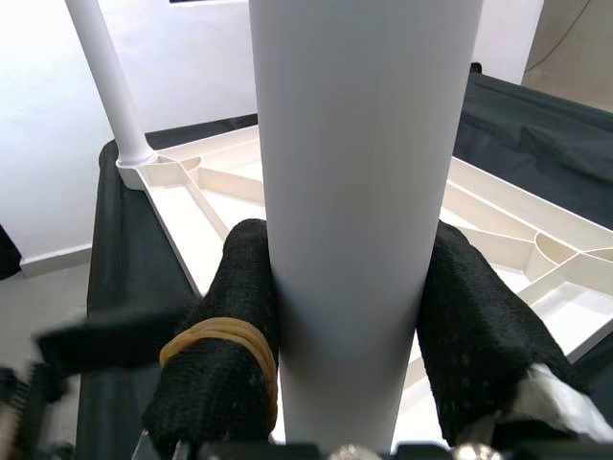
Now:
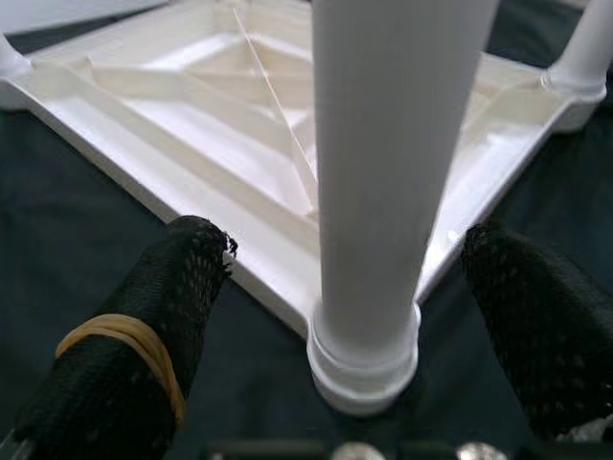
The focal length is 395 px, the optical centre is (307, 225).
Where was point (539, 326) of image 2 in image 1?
on the gripper
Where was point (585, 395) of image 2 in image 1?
on the gripper
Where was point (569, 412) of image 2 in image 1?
on the gripper
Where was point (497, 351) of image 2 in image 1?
on the gripper
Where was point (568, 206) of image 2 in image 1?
out of view
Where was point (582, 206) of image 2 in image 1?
out of view
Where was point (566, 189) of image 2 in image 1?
out of view
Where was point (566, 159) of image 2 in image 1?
out of view
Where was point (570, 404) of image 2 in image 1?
on the gripper
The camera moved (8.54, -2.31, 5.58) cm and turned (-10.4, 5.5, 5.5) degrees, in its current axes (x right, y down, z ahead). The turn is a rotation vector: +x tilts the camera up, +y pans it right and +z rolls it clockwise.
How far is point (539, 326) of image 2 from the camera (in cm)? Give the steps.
Same point in image 1: it moves with the camera, so can't triangulate
Depth ≈ 7.0 cm
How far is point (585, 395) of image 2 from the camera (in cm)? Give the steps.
Same point in image 1: it moves with the camera, so can't triangulate
Depth ≈ 6.0 cm
